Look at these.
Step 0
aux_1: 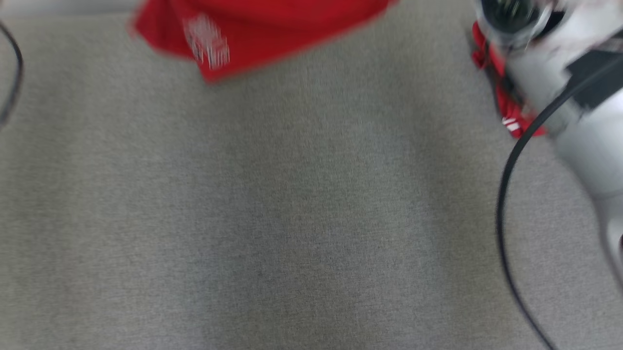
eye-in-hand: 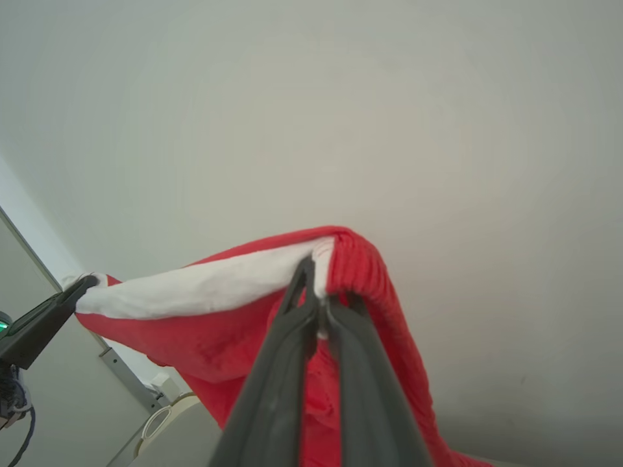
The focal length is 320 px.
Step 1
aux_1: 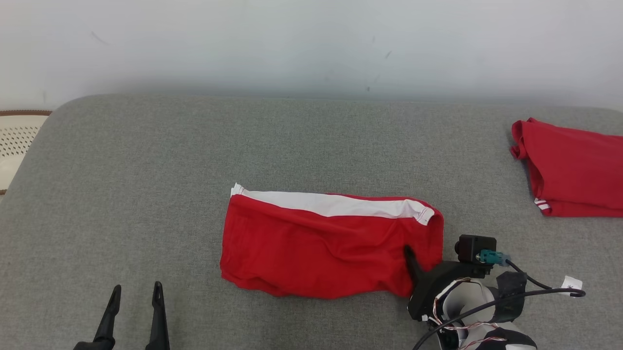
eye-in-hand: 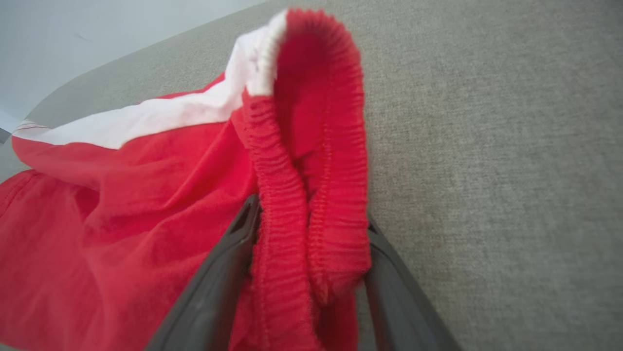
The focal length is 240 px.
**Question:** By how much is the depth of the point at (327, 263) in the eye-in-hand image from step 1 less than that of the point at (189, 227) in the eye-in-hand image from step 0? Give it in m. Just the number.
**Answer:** 0.362

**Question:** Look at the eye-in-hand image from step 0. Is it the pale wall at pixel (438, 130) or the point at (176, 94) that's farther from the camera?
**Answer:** point at (176, 94)

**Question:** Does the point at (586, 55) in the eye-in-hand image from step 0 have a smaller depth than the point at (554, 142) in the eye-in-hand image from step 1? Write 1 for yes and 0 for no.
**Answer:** 0

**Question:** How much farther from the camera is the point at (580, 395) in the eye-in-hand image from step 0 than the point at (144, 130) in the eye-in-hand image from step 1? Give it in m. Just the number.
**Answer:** 0.169

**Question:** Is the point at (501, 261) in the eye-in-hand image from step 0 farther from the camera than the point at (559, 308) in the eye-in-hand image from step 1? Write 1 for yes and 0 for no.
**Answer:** 1

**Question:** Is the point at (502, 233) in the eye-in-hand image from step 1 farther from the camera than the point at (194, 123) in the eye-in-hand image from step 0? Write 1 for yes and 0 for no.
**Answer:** 0

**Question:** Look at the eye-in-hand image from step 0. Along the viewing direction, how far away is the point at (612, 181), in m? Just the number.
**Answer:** 0.226

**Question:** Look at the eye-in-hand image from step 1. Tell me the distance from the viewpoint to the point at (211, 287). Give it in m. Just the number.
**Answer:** 0.065

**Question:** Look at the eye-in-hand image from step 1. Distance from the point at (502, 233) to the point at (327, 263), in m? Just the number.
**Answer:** 0.058

